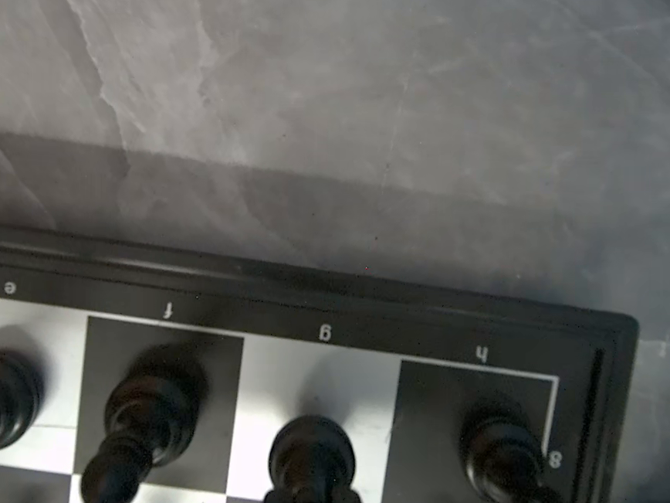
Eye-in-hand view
How far does the camera sit from the board near column 149, row 267?
113 mm.

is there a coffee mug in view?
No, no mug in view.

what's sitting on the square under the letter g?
A black chess piece is on the white square by the g label.

depth from camera for the spot at pixel column 171, row 372
117 mm.

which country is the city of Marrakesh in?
Marrakesh is in Morocco.

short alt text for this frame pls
Corner of a chessboard on a grey marbled surface

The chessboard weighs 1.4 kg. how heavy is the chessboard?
1.4 kg

